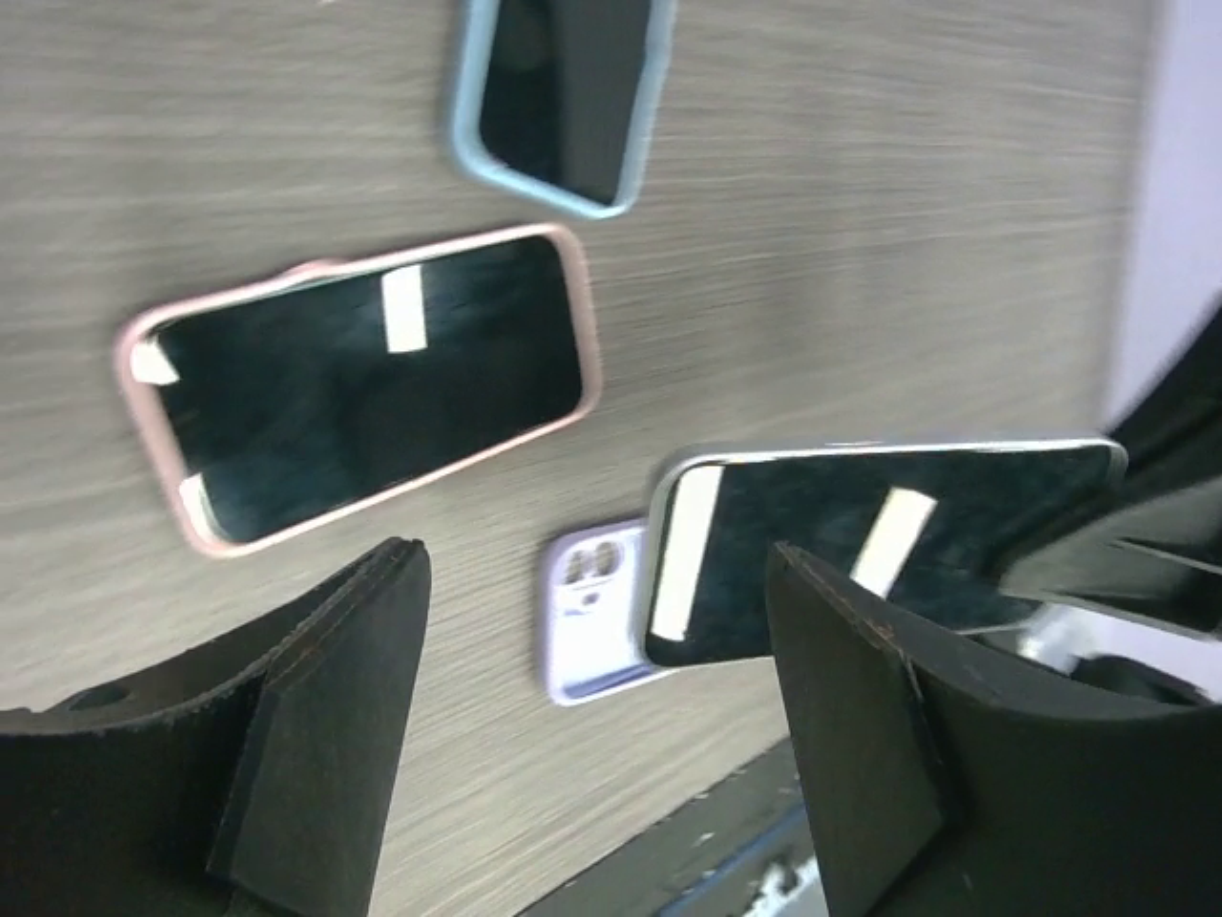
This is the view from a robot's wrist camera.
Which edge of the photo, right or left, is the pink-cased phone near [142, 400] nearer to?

Left.

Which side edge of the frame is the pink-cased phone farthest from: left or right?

Right.

